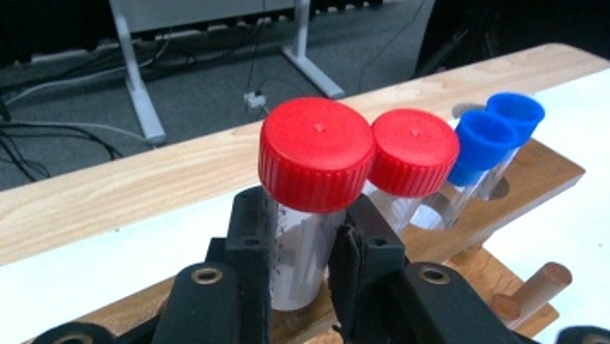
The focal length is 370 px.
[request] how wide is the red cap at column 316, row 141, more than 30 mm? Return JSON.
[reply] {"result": false}
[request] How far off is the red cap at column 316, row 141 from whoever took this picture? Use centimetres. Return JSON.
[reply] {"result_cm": 6.2}
